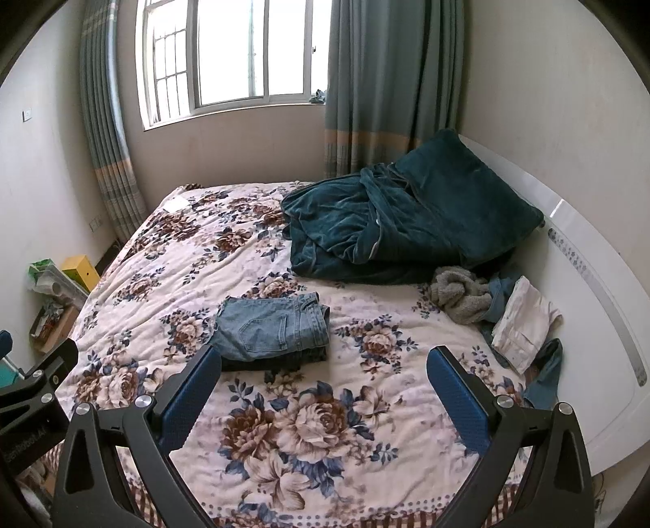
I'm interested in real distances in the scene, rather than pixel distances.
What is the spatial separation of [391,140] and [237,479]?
76.77 inches

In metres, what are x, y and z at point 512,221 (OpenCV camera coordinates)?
(0.770, -0.227, 0.766)

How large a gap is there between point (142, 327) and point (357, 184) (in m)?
1.14

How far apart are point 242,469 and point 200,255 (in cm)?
88.7

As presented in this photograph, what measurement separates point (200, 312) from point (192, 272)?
236mm

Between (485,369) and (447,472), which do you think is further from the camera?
(485,369)

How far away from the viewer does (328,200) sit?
1.11 m

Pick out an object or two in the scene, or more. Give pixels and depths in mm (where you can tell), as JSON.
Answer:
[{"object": "grey towel", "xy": [458, 297], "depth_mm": 812}, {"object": "white headboard", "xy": [600, 292]}]

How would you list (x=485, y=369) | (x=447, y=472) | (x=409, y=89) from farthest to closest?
(x=409, y=89)
(x=485, y=369)
(x=447, y=472)

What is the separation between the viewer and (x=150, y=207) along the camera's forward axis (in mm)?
1836

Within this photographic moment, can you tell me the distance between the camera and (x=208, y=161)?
62.84 inches

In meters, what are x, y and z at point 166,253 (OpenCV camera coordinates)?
(-0.760, -0.118, 1.040)

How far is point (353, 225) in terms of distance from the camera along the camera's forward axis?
96.8 cm

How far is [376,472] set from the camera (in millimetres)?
456

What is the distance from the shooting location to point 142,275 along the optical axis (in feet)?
3.02

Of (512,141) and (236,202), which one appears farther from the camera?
(236,202)

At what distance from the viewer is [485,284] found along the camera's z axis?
0.81 m

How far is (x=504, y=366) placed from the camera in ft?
2.17
